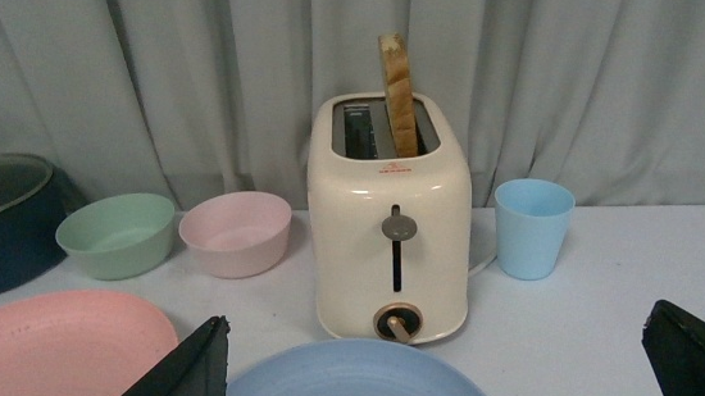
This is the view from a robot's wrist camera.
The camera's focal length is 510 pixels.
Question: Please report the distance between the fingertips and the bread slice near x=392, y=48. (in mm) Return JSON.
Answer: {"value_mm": 339}

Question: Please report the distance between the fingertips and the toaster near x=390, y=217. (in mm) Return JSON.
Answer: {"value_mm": 255}

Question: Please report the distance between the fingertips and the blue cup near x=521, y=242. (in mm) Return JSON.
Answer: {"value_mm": 412}

